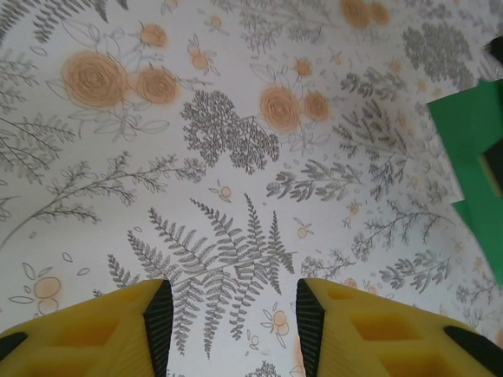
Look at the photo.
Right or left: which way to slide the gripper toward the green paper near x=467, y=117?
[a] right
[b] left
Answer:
a
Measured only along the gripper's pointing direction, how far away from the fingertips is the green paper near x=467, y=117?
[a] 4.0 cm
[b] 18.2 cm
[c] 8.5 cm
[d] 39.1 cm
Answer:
b
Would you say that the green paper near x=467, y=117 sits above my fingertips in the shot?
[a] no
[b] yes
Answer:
b
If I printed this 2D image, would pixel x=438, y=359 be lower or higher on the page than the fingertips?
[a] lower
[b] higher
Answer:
a
